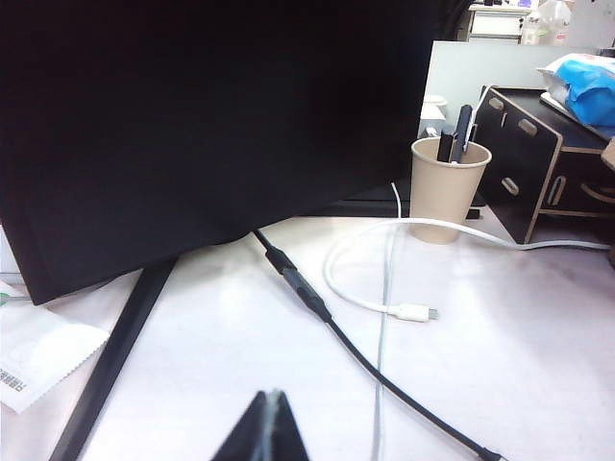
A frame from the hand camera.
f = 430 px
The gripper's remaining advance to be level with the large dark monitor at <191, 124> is 0.230 m.
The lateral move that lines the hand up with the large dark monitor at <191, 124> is 0.077 m left.
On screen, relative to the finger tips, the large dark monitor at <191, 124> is higher.
